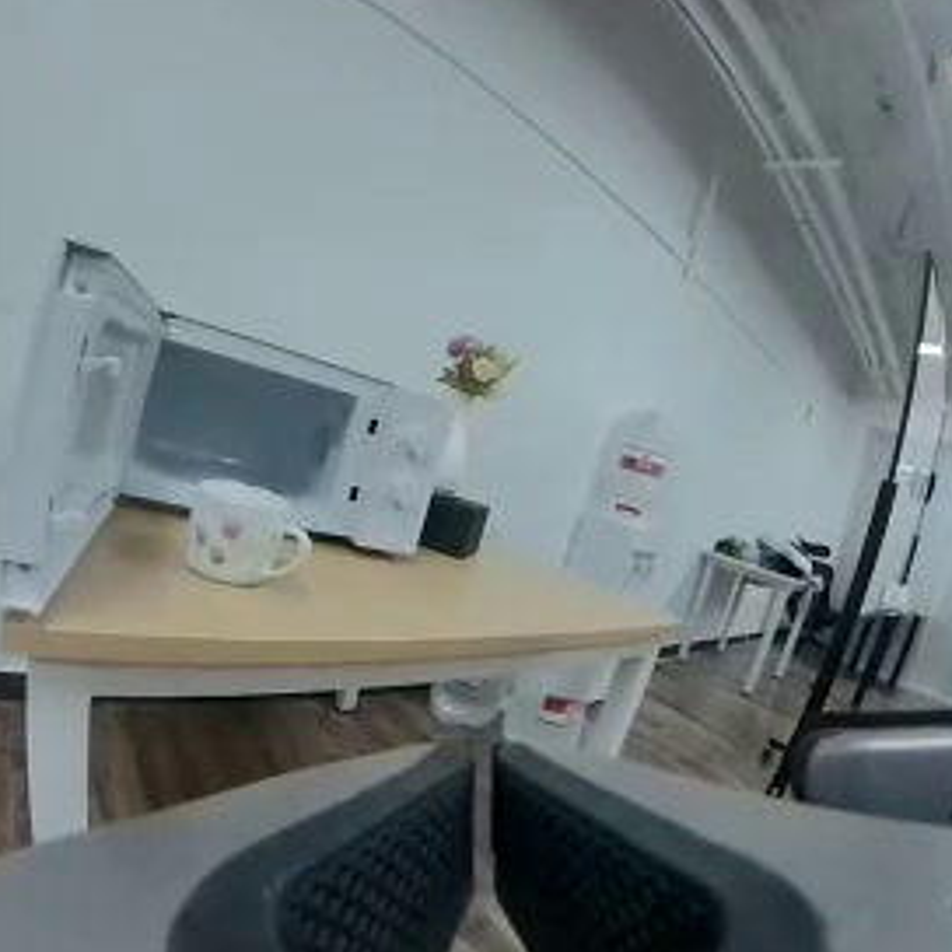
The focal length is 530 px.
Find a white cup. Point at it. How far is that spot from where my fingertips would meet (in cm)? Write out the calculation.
Where the fingertips would meet: at (517, 723), depth ~ 11.0 cm
White cup: at (239, 530), depth ~ 49.4 cm
Forward = object depth - fingertip depth = 49.4 - 11.0 = 38.4 cm
Right of the fingertips ~ -24.6 cm
Down from the fingertips ~ -0.5 cm
Distance = sqrt(forward**2 + right**2 + down**2) = sqrt(38.4**2 + (-24.6)**2 + (-0.5)**2) = 45.6 cm
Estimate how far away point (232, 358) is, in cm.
65.6
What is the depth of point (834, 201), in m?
2.368
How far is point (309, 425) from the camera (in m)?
0.758
